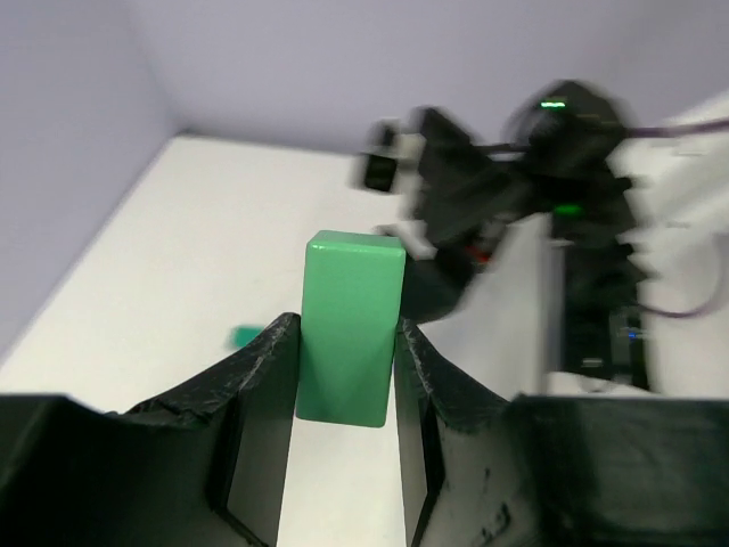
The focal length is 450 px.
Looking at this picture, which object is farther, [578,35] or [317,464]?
[578,35]

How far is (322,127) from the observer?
80.9cm

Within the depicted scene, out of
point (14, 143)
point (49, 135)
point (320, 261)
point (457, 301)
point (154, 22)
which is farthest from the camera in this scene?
point (154, 22)

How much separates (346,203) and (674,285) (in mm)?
498

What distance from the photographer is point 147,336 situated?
61.1 centimetres

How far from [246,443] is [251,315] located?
0.561 meters

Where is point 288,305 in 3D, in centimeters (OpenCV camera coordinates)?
(-10.6, 4.0, 63.0)

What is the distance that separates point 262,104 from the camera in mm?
800

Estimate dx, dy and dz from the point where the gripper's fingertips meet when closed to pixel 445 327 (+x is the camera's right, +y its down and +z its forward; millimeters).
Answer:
(115, 50, 452)

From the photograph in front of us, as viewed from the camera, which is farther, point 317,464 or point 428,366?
point 317,464

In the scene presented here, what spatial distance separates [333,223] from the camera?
0.715 m

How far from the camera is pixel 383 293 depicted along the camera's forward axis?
0.138m

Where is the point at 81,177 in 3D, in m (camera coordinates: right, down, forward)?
(-0.442, -0.157, 0.692)

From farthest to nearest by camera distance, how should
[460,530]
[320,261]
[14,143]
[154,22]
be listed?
[154,22]
[14,143]
[320,261]
[460,530]

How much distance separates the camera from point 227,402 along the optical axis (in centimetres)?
7.6

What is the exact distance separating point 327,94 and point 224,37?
184 mm

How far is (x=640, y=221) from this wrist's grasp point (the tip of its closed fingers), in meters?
0.359

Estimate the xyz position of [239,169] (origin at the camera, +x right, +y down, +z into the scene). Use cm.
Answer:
(-22.4, -19.5, 80.2)

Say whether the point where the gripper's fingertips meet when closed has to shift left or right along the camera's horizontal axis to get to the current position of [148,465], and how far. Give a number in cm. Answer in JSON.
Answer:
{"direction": "left", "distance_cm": 1.9}

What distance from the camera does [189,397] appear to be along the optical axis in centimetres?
8.0

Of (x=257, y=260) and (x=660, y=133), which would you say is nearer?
(x=660, y=133)

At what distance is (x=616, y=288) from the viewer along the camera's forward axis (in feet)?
1.549

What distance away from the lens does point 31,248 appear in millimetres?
629

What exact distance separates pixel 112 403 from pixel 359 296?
1.795 feet

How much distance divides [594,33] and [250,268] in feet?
1.878

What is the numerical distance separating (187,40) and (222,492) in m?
0.834

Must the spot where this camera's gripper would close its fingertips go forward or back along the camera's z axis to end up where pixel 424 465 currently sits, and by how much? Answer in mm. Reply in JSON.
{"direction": "back", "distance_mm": 79}
